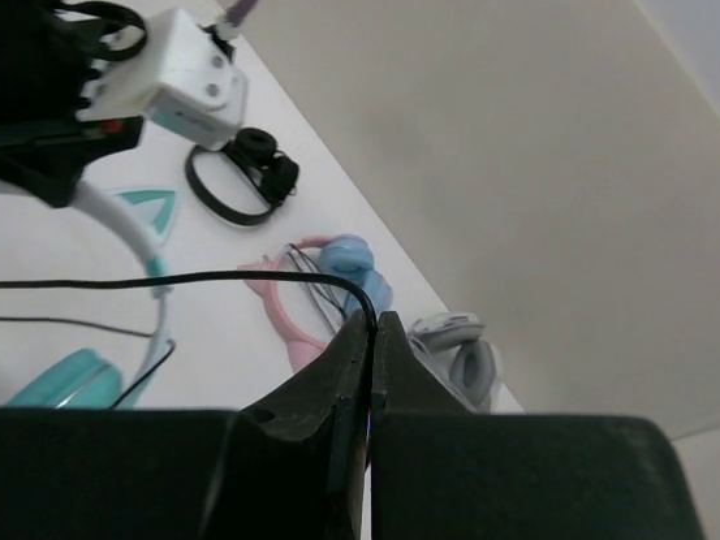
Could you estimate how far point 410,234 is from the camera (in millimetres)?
972

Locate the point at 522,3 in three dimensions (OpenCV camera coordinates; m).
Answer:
(0.239, -0.393, 0.722)

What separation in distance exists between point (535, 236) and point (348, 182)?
364 mm

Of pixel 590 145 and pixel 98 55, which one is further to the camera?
pixel 590 145

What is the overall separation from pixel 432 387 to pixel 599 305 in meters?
0.84

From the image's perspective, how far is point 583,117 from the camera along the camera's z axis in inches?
28.97

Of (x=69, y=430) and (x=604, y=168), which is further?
(x=604, y=168)

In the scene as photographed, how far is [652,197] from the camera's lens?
0.73m

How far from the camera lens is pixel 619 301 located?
0.81 metres

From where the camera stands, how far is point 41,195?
1.102 ft

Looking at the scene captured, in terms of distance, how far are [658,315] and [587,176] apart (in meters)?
0.25

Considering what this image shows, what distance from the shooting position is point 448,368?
35.29 inches

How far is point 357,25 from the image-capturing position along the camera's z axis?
0.87m

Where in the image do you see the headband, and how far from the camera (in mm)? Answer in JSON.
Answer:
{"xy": [124, 225], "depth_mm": 357}

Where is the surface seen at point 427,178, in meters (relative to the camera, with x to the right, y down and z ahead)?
(0.122, -0.164, 0.909)

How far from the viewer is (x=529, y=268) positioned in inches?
34.34

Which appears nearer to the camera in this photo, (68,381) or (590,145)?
(68,381)

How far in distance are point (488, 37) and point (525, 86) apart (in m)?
0.10
